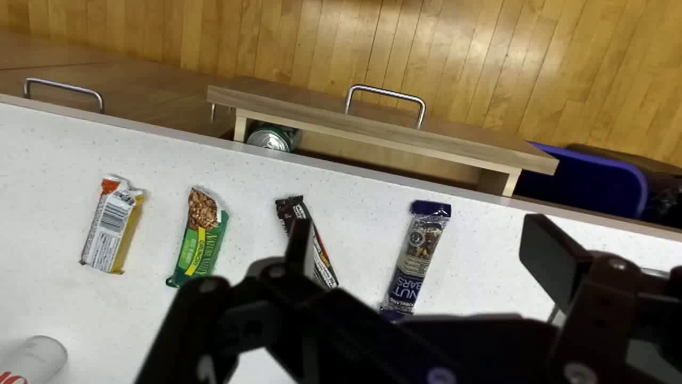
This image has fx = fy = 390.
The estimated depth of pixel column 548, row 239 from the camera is 13.9 centimetres.
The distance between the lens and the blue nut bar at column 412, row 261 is 45.3 centimetres.
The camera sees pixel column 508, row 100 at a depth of 123.2 centimetres.
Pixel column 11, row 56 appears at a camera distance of 81.7 centimetres.
